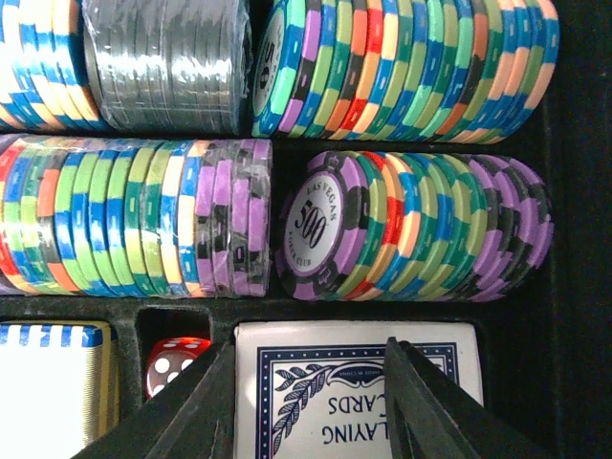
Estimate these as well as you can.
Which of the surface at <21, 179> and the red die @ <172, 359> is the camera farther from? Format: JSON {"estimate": "red die @ <172, 359>"}
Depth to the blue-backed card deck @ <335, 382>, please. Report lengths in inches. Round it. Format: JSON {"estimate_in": 4}
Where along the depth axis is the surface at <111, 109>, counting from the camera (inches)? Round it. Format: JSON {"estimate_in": 3}
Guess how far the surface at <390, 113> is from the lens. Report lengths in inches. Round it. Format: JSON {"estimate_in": 4}
